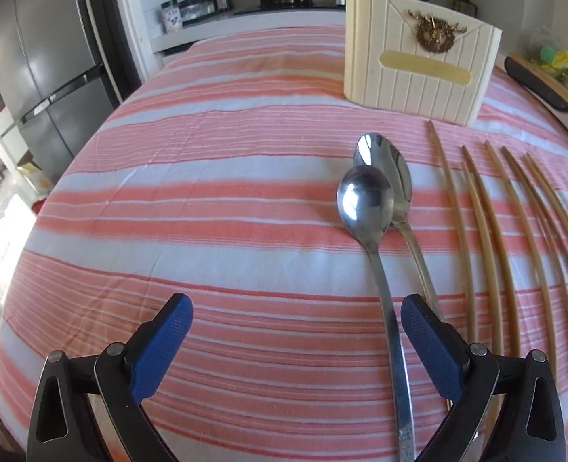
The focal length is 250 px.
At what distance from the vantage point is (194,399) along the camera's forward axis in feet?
0.308

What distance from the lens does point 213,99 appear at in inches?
10.12

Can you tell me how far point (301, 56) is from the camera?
1.080 feet

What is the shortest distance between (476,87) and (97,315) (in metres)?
0.369

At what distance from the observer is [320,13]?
1.505ft

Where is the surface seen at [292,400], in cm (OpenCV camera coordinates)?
(0.3, 7.6, 9.3)

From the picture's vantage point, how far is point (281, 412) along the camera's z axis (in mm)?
90

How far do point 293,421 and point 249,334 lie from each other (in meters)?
0.048

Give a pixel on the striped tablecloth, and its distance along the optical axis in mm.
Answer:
(200, 208), 161 mm

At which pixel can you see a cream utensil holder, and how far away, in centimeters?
(416, 74), 17.8 centimeters

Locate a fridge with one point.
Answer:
(34, 58)

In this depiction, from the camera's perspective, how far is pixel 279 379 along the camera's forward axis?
99mm

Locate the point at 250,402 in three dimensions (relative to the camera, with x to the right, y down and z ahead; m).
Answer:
(-0.016, 0.078, 0.093)

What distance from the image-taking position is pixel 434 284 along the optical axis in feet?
0.382

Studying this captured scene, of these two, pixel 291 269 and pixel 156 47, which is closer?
pixel 291 269

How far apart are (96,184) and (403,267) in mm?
271

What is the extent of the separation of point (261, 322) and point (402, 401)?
3.11 inches

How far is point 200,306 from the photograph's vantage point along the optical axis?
4.83 inches

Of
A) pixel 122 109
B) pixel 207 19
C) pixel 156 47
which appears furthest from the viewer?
pixel 207 19
